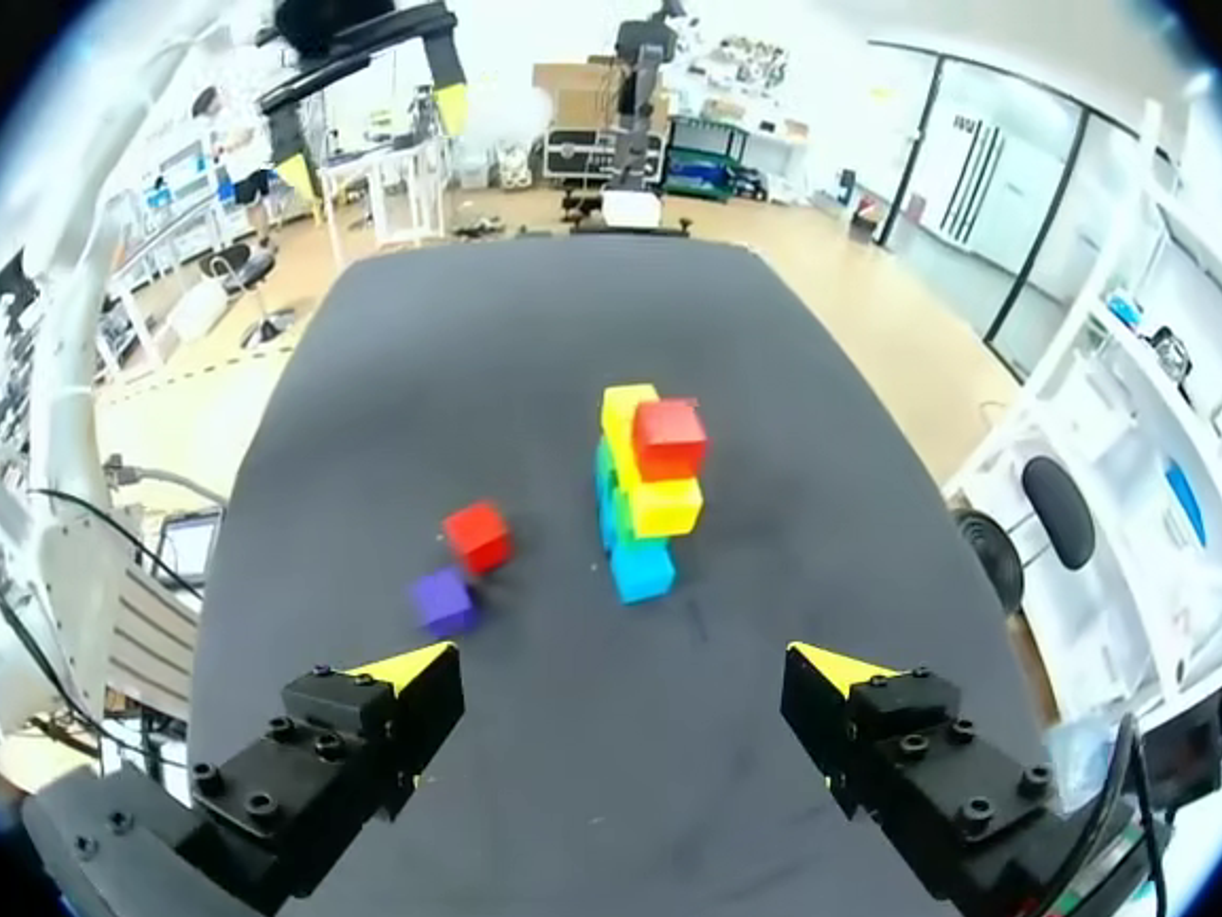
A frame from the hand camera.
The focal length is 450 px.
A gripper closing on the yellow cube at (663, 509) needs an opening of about 0.037 m.
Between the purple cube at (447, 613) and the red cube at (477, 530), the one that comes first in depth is the purple cube.
